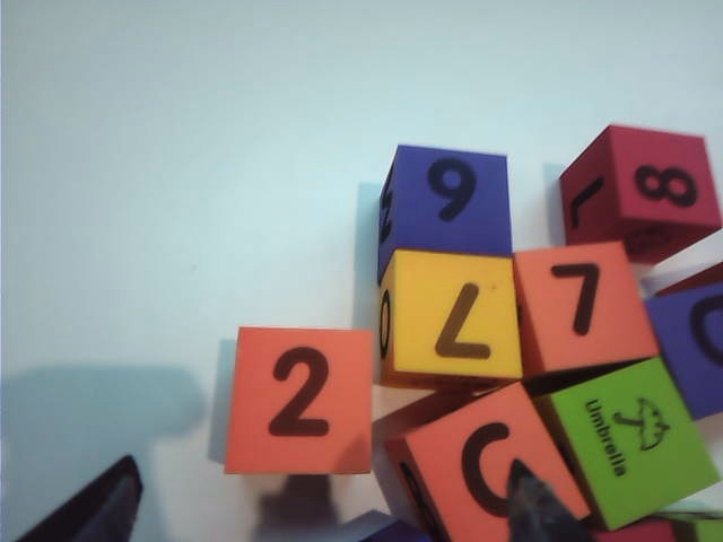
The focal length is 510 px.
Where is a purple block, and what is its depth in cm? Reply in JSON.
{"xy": [445, 198], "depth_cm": 22.0}
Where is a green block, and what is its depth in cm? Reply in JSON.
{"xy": [624, 428], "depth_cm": 19.5}
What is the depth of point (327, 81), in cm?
29.5
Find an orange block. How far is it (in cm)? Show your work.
Pixel: (302, 381)
Opposite edges: (297, 472), (300, 329)
Span in pixels = sqrt((300 - 297)**2 + (472 - 329)**2) = 143 px
Real span ~ 4.9 cm
Depth = focal length * real span / span in pixels = 510 * 4.9 / 143 = 17.5 cm
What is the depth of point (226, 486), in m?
0.215
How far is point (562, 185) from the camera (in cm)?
28.6
